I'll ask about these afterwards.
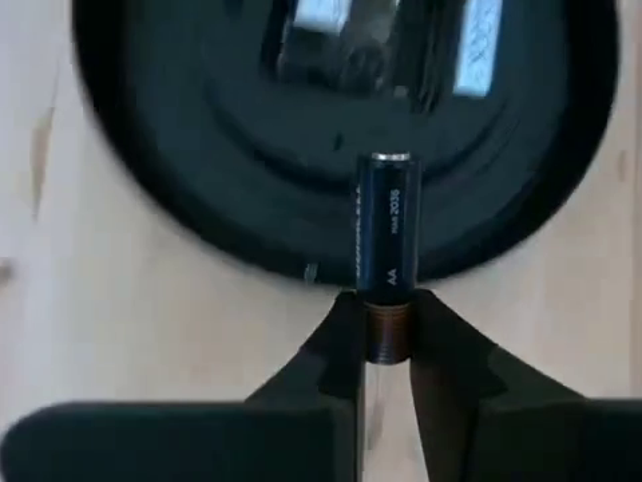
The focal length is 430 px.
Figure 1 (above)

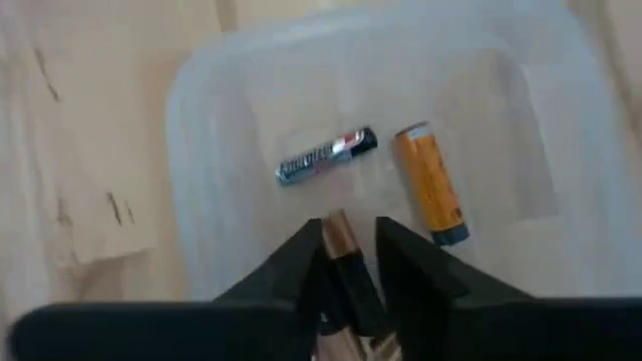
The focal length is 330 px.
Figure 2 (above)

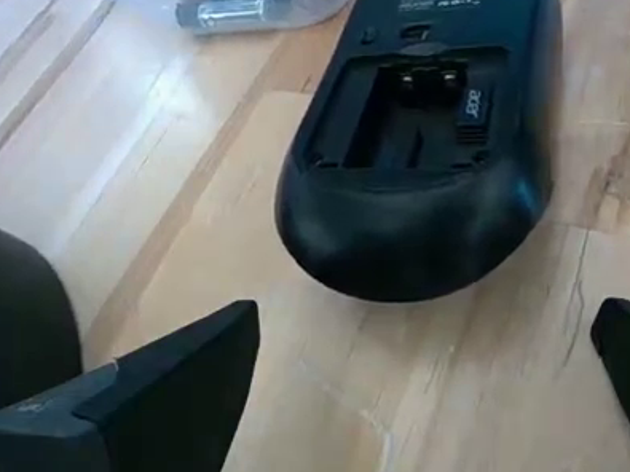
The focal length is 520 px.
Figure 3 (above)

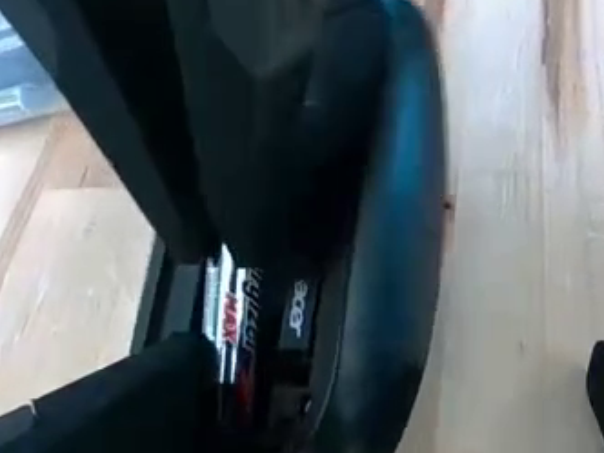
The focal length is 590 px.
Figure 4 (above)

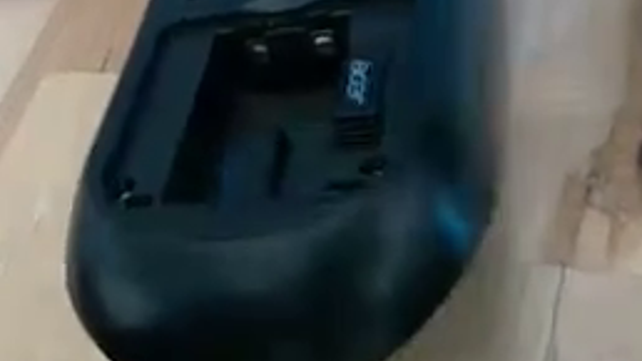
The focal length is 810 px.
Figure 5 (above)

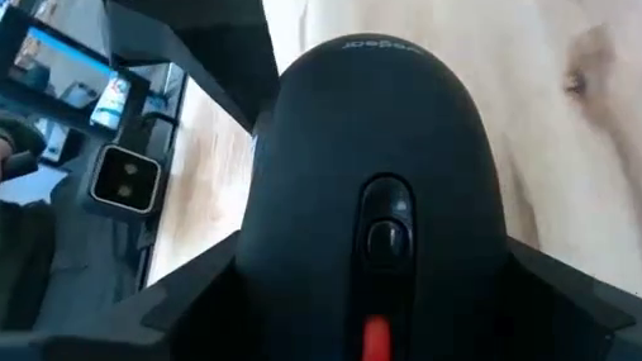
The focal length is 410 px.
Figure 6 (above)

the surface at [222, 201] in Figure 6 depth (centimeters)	24.5
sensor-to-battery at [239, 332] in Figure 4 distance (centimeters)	10.2
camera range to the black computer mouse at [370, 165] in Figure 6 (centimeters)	7.5
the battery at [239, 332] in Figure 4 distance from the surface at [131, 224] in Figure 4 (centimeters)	8.6
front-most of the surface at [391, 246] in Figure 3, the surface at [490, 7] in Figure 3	surface at [391, 246] in Figure 3
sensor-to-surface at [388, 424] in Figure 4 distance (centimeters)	9.0
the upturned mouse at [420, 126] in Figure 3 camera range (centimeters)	12.3
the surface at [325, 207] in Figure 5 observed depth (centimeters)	10.4
